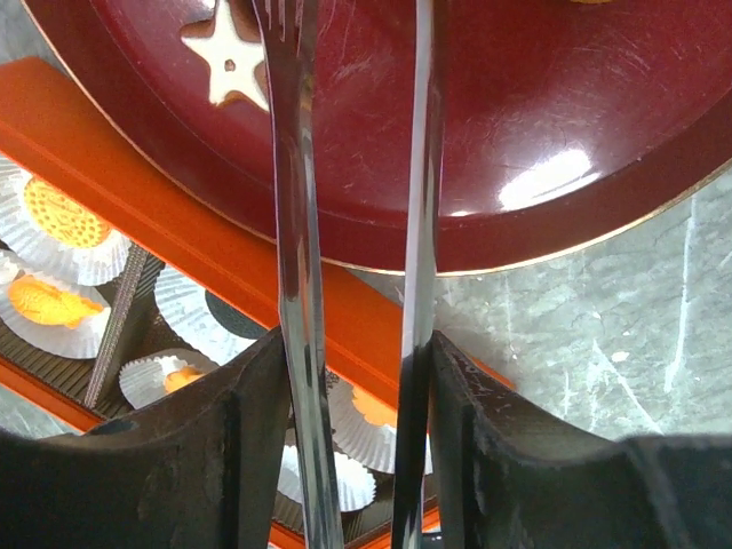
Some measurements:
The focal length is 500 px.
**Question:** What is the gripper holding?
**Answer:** The gripper is holding a pair of shiny metal tongs.

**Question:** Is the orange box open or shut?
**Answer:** The orange box is open, with its contents showing.

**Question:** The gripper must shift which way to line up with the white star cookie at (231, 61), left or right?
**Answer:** Left.

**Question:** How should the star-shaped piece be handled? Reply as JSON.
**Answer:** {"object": "star-shaped piece", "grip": "gentle", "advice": "Hold it by the body and avoid squeezing the points, which may break."}

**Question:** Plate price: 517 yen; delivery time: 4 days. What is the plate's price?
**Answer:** The plate's price is 517 yen.

